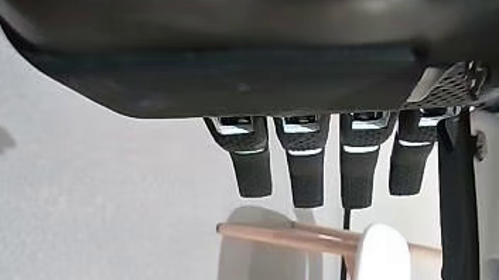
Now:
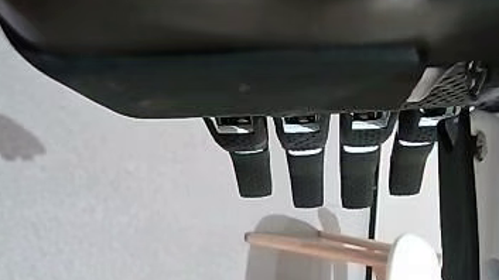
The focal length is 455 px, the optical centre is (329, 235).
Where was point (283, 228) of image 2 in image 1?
[256, 219]
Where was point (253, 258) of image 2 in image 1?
[226, 248]
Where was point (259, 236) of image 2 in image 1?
[232, 227]
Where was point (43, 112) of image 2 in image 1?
[3, 100]
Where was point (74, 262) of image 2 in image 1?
[39, 253]
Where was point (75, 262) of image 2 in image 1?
[40, 253]
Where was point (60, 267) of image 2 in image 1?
[24, 259]
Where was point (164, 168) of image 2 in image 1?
[132, 158]
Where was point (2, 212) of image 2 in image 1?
out of view
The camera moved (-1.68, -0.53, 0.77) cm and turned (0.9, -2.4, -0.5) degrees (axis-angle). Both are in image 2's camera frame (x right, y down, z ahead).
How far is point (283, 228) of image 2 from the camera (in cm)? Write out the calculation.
Match in image 1: (256, 219)
Lens distortion: small
Corrected for the turn = (256, 219) rotated by (-0.9, 2.4, 0.5) degrees = (276, 226)
Disparity in x = 276 - 283 = -7 px, too small to triangulate
Estimated depth: about 111.8 cm
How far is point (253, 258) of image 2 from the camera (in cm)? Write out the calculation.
Match in image 1: (226, 248)
Lens distortion: small
Corrected for the turn = (226, 248) rotated by (-0.9, 2.4, 0.5) degrees = (246, 254)
Disparity in x = 246 - 253 = -7 px, too small to triangulate
Estimated depth: about 101.8 cm
